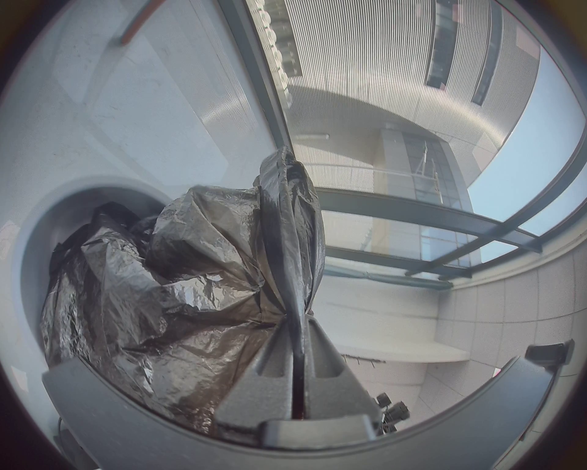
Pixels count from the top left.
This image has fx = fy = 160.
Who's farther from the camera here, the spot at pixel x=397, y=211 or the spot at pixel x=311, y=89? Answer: The spot at pixel x=397, y=211
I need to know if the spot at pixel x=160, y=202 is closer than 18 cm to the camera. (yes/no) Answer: No
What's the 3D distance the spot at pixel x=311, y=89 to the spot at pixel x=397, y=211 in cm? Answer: 96.2 cm
